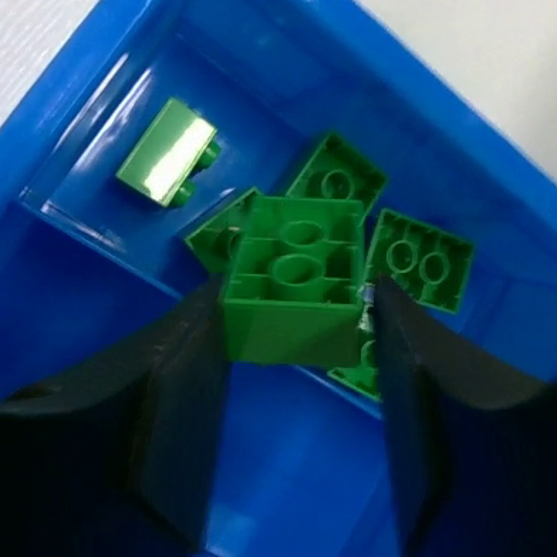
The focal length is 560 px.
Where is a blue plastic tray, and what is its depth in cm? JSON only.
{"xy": [41, 262], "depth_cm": 19.2}
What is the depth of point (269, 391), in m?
0.225
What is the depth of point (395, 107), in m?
0.165
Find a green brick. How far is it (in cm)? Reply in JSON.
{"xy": [290, 297], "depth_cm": 13.0}
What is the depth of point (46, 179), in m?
0.150
